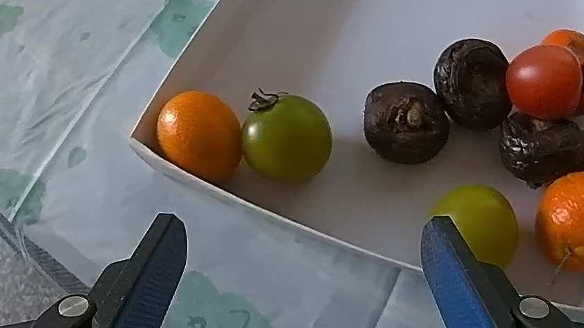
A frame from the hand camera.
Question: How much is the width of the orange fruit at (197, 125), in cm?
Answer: about 3.8 cm

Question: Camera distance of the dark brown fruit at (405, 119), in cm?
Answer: about 16.6 cm

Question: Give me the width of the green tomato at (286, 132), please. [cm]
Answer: about 3.5 cm

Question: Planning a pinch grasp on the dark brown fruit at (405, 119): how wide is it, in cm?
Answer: about 3.5 cm

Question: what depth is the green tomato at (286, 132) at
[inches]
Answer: about 6.3 in

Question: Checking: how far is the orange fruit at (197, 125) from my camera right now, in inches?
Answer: about 6.5 in

